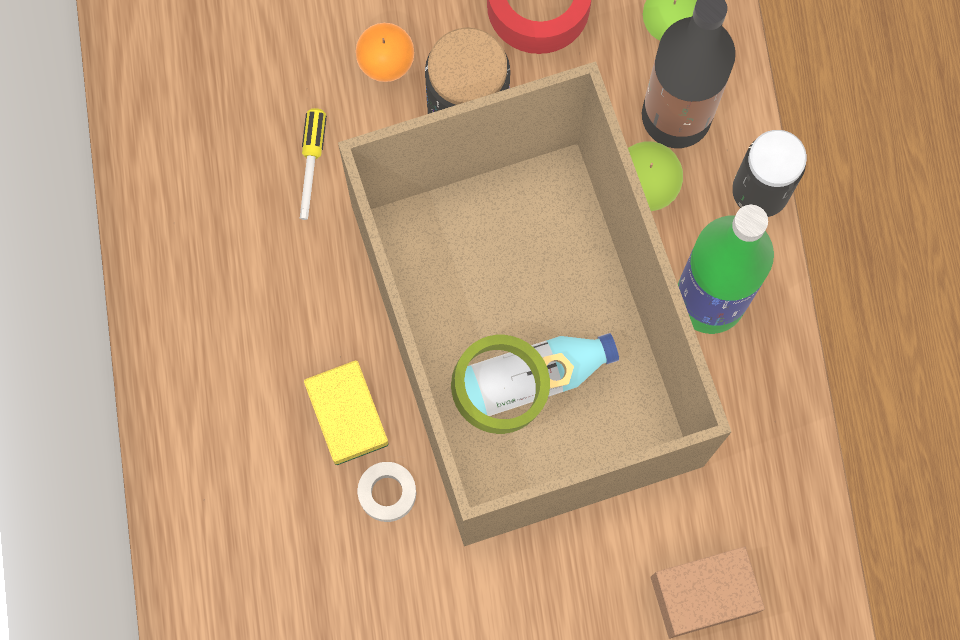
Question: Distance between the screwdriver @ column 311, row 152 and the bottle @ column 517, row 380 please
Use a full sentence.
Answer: Going straight from the screwdriver @ column 311, row 152 to the bottle @ column 517, row 380 covers 0.34 m.

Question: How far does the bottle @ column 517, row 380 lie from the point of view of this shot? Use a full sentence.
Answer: The estimated depth of the bottle @ column 517, row 380 from the camera is 1.93 m.

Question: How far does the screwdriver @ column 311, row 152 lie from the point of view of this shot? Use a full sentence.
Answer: The screwdriver @ column 311, row 152 appears at a camera distance of 2.02 m.

